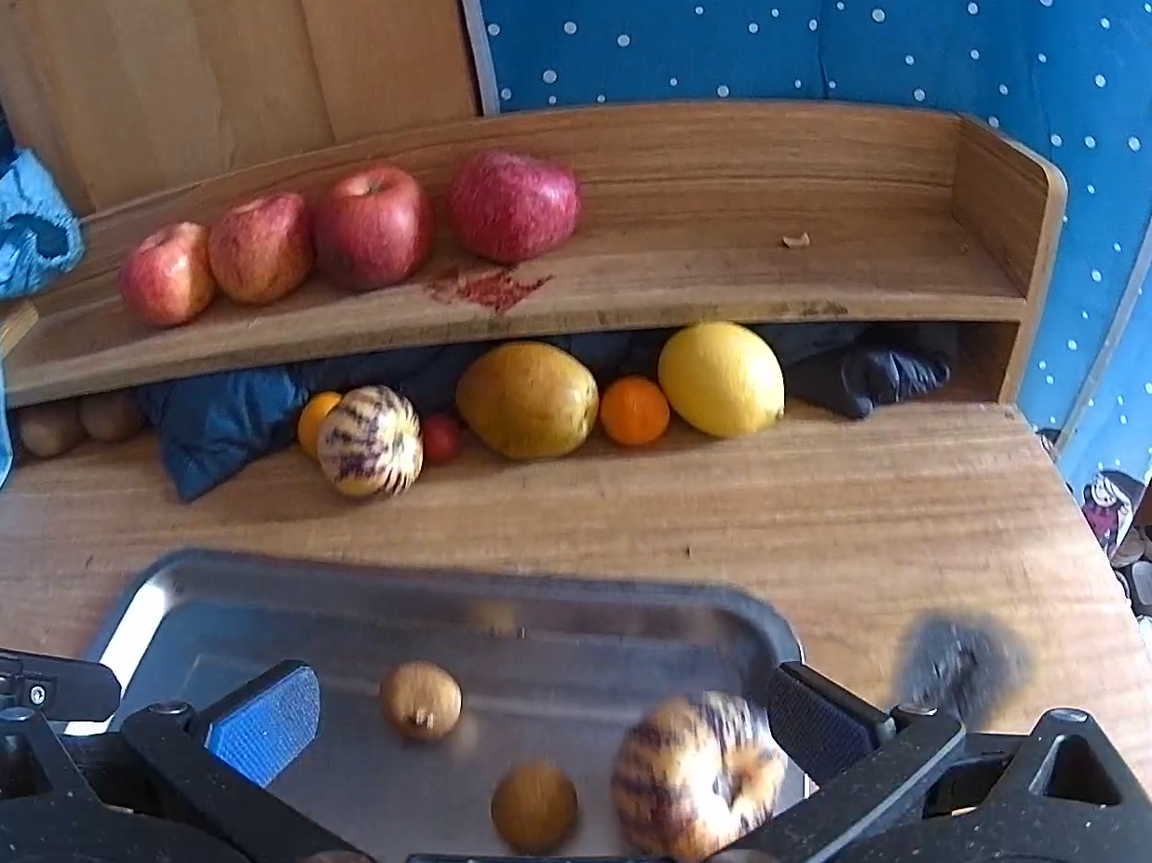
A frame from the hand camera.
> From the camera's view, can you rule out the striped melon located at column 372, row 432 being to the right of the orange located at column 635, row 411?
yes
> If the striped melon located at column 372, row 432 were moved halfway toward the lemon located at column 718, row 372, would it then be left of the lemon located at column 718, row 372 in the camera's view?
yes
